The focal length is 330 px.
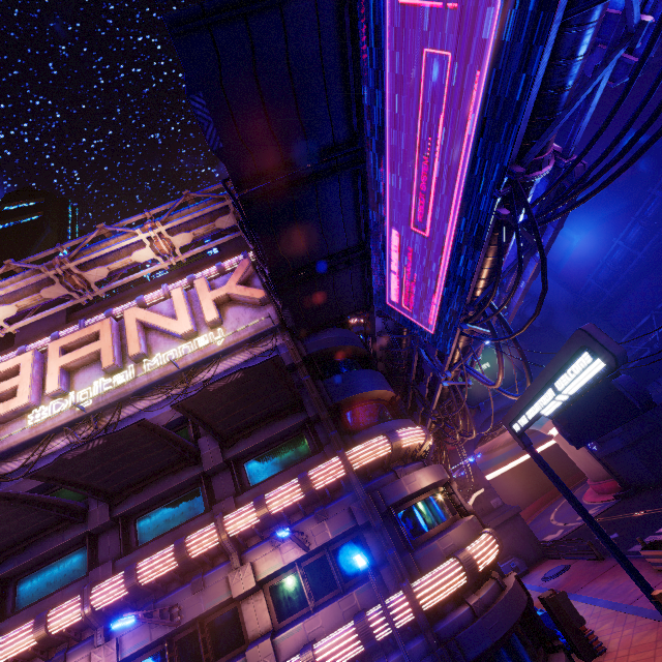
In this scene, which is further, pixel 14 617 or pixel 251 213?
pixel 14 617

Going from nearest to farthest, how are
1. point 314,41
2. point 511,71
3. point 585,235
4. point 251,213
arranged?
point 511,71, point 314,41, point 251,213, point 585,235

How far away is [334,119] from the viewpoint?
32.2ft

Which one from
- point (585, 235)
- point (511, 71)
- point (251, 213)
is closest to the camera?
point (511, 71)

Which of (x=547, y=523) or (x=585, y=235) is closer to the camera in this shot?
(x=585, y=235)

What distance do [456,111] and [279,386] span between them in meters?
10.8

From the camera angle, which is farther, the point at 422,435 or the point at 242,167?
the point at 422,435

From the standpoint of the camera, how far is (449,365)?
1620 centimetres

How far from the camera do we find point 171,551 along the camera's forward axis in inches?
474

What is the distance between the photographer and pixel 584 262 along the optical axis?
35938mm

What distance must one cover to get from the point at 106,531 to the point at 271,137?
16588 millimetres

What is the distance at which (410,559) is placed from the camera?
11.5 metres

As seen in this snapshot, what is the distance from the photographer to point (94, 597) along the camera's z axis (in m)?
11.6

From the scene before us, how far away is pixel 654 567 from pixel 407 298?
54.8 ft

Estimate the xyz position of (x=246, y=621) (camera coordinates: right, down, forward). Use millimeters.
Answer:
(-2959, 10183, 11617)

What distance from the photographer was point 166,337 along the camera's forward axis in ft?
57.1

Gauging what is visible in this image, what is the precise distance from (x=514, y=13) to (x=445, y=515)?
1544 centimetres

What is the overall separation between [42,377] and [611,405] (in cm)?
2294

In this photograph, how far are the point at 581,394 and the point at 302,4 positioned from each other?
10.7 m

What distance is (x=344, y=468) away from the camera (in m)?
12.8

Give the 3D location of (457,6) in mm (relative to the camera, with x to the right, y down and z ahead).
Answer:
(2336, -5978, 6102)

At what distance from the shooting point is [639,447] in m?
31.1

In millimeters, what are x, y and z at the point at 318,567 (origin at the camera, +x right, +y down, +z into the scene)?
(-486, 8887, 12445)
